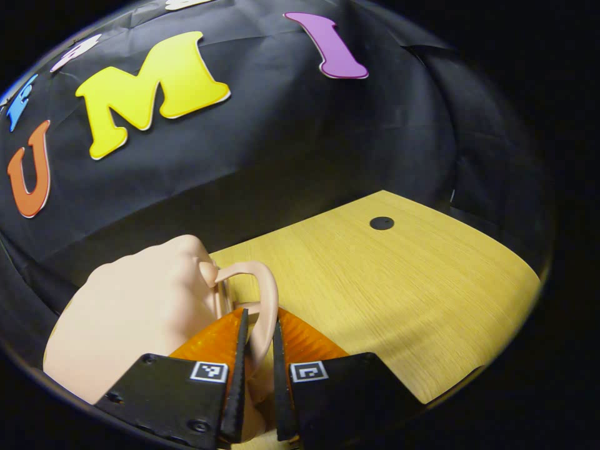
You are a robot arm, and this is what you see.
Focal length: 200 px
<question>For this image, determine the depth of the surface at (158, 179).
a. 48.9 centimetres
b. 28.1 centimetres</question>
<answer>b</answer>
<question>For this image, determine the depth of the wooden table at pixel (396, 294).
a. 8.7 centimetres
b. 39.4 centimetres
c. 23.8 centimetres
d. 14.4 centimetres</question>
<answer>c</answer>
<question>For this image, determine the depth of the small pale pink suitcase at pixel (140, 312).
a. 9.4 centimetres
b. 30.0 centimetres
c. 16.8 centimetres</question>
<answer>a</answer>
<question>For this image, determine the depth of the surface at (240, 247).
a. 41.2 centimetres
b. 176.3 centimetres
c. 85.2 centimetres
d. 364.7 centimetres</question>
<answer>a</answer>
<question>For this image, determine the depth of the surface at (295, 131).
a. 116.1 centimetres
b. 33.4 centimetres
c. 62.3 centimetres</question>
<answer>b</answer>
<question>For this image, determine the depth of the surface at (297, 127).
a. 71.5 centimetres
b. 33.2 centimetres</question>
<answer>b</answer>
